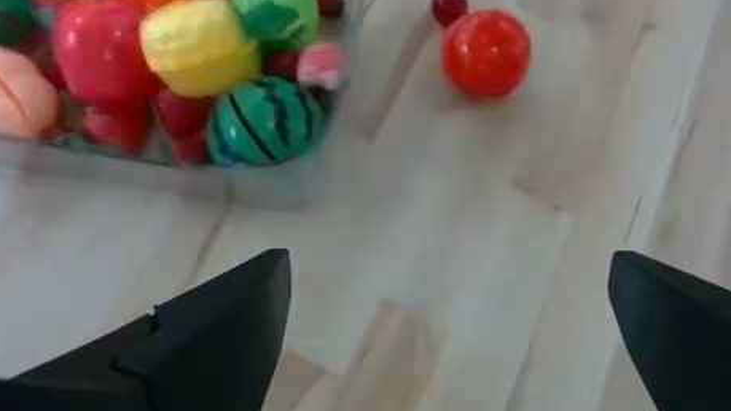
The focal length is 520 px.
viewer distance to the spot at (35, 180) = 12.2 inches
the spot at (292, 410) camera range = 11.0 inches
the spot at (379, 187) distance to camera = 12.2 inches
the spot at (719, 161) distance from lens = 12.5 inches
distance from camera to the spot at (728, 158) = 12.5 inches
